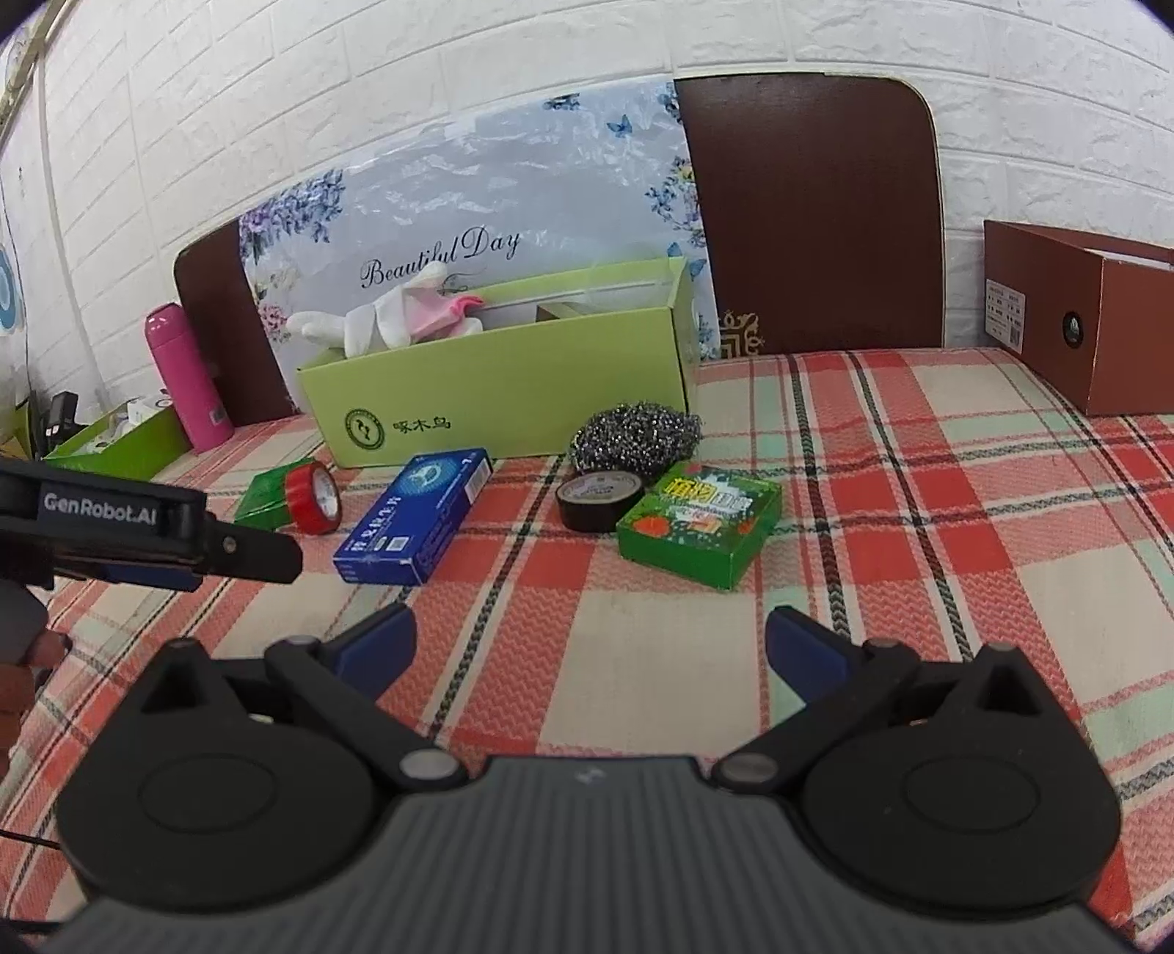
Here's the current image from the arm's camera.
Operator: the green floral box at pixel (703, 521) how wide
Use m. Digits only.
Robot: 0.062
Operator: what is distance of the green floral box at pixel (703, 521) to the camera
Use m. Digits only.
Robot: 0.243
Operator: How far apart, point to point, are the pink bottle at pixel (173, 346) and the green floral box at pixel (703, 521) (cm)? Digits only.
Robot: 64.7
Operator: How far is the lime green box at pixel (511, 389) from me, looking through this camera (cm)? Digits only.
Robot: 33.3
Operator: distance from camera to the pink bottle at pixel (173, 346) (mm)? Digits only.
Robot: 513
